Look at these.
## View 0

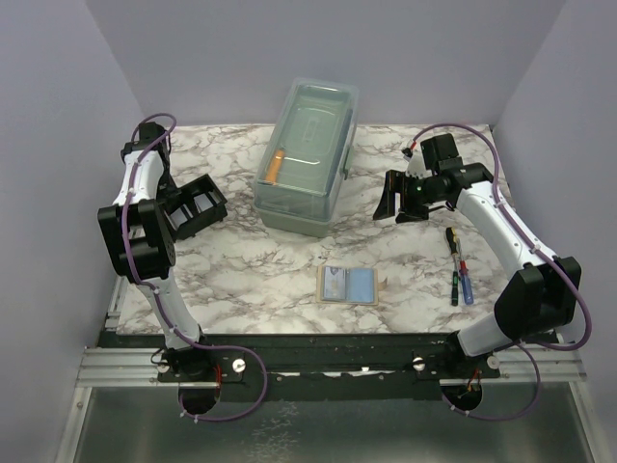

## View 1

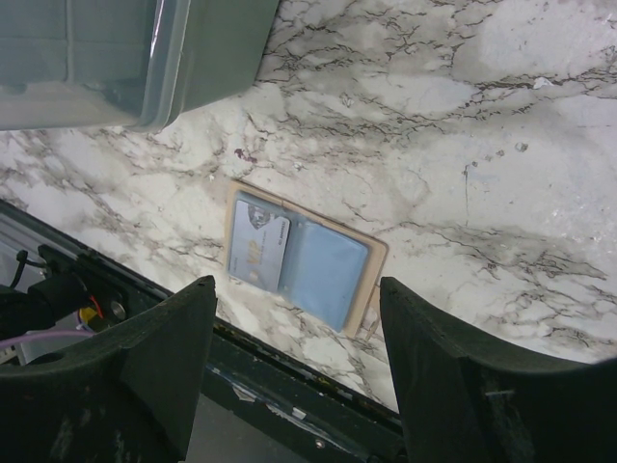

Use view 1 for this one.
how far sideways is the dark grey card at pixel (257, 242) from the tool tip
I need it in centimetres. With respect to the gripper tips, the lateral displacement of the dark grey card at pixel (257, 242) is 4.4 cm to the left.
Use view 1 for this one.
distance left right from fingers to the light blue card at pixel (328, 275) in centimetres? I need to move sideways to line up with the light blue card at pixel (328, 275), and the move is 2.1 cm to the right.
